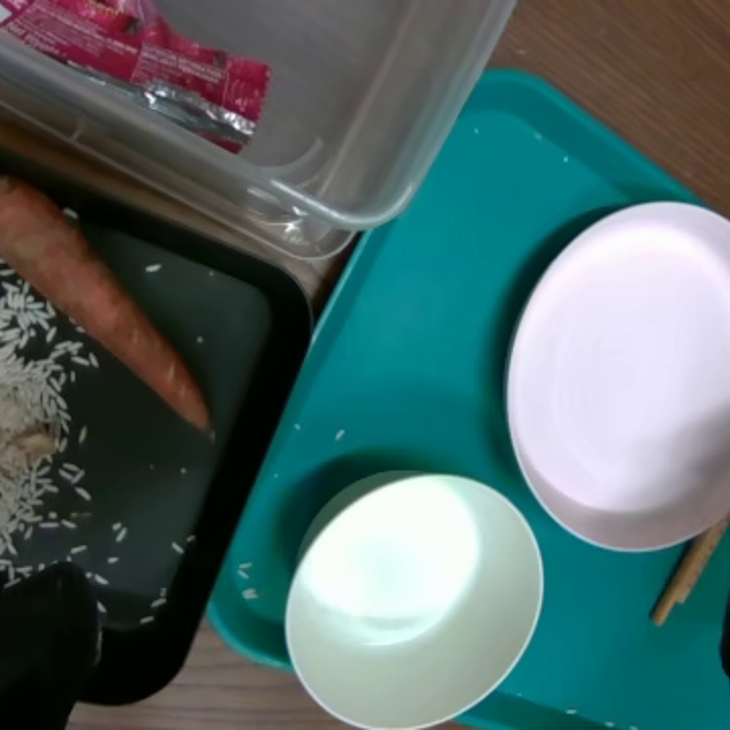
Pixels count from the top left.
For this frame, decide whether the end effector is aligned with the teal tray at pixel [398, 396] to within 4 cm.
No

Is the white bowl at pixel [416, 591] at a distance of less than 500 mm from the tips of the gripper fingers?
Yes

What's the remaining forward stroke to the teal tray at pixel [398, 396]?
21.4 cm

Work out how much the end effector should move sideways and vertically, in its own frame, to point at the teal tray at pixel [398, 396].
Left by 0.6 cm; down by 8.3 cm

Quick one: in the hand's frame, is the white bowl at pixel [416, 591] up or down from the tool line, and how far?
Down by 17.9 cm

